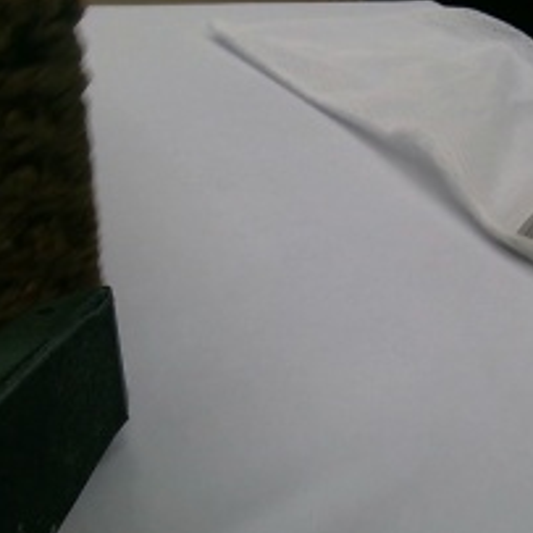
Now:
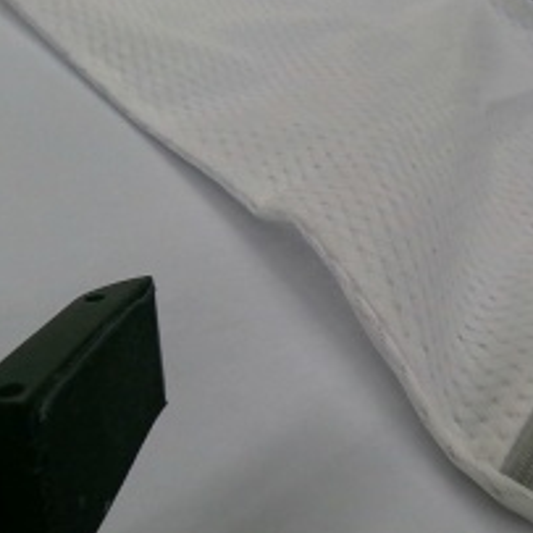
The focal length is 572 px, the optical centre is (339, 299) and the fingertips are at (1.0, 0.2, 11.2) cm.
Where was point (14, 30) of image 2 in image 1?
[229, 55]
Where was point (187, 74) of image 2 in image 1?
[331, 78]
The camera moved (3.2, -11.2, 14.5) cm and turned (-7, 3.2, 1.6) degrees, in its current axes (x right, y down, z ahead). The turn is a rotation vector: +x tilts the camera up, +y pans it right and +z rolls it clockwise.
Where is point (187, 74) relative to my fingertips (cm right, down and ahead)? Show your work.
In image 1: (331, 78)
Lens distortion: small
With the camera's turn undone = (331, 78) rotated by (7, -3.2, -1.6) degrees = (290, -7)
Disparity in x = 290 − 187 = 103 px
Pixels from centre = 290 − 339 = -49 px
Depth = (focal length × move right − pixels from centre × move ahead) / disparity = (572 × 3.2 − (-49) × 14.5) / 103 = (1830.4 − (-710.5)) / 103 = 2540.9 / 103 = 24.7 cm
Right of the camera = (x − centre x) × depth / focal length = (187 − 339) × 24.7 / 572 = -6.6 cm
Down from the camera = (y − centre y) × depth / focal length = (74 − 299) × 24.7 / 572 = -9.7 cm
Offset = (right, down, depth) − fingertips = (-6.6, -9.7, 24.7) − (1.0, 0.2, 11.2) = (-7.6, -9.9, 13.5) cm
Between the fingers? no
